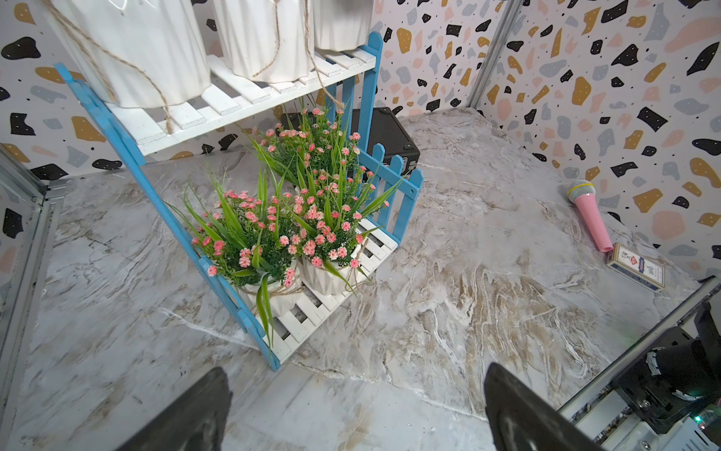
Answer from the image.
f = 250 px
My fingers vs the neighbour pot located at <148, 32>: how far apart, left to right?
14.0 cm to the left
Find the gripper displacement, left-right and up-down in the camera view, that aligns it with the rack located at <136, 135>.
15.8 cm to the left; 6.5 cm up
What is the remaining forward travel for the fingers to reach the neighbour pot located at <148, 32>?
14.8 cm
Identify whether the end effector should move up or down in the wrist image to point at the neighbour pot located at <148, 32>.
Up
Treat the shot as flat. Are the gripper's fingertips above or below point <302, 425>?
Above
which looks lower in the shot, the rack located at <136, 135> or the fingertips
The fingertips
